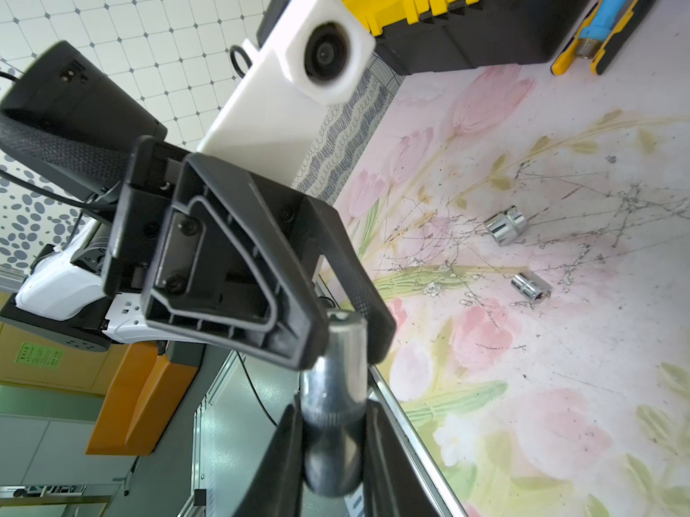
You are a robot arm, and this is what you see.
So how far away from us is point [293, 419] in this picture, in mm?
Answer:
84
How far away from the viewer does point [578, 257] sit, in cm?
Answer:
27.1
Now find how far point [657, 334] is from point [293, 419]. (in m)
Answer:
0.275
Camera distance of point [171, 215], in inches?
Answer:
4.2
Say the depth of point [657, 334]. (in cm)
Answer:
22.0
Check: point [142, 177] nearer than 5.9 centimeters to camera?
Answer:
no
